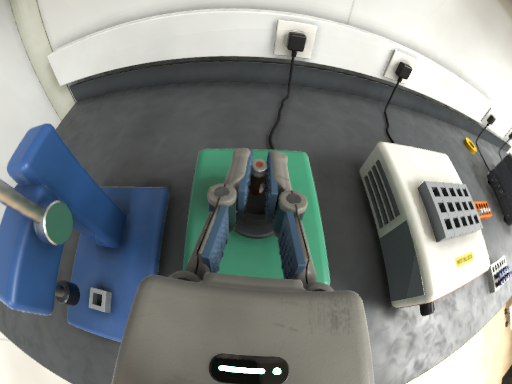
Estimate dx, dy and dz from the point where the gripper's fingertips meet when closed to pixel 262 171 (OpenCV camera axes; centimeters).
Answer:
(0.3, -0.3, -0.1)

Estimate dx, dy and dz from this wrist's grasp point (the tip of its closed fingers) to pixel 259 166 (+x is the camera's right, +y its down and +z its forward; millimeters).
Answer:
(1, -7, 0)

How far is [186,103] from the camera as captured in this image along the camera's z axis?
42.2 centimetres

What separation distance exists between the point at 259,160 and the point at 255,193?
30mm

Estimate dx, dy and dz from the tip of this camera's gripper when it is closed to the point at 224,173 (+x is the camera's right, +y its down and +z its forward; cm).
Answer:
(-3.4, -0.9, 7.3)

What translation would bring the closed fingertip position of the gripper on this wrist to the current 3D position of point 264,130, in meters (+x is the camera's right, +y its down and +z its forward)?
(0.015, -0.108, 0.250)

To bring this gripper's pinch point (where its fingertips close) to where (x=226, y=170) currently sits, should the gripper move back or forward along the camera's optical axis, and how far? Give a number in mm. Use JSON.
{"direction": "forward", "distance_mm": 75}

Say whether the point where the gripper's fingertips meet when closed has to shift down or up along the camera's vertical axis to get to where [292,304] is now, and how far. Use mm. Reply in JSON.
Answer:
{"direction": "down", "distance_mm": 41}

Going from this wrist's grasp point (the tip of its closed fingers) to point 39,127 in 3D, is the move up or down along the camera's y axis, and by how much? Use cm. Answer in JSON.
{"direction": "up", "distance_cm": 4.1}

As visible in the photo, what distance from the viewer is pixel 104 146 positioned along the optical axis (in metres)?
0.344

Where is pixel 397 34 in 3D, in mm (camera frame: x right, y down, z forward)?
(362, -403, 333)

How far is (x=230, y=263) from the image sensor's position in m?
0.162

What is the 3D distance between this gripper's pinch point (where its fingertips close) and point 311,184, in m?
0.094

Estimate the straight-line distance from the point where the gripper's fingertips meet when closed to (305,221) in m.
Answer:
0.077

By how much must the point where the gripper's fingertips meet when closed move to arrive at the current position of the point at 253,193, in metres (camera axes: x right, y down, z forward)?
(-0.003, 0.011, 0.022)

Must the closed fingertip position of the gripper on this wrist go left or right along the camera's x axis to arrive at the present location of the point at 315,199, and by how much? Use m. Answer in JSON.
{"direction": "right", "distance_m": 0.058}

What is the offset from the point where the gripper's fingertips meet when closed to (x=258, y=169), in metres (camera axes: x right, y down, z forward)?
(0.000, -0.005, -0.001)

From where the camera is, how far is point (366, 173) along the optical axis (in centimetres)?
30.9
